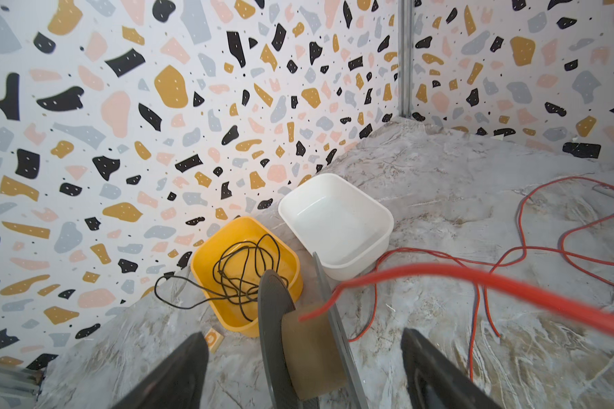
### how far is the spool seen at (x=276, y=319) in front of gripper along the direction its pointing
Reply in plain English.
Only counting the approach direction, the spool seen at (x=276, y=319) is forward of the fingertip plane by 11.6 cm.

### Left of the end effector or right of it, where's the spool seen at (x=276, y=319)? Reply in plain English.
Compared with the jaws, the spool seen at (x=276, y=319) is off to the left.

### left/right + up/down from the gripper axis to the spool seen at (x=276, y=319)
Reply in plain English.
To center the spool seen at (x=276, y=319) on the tool axis, the gripper moves 2.9 cm left and 11.8 cm down.

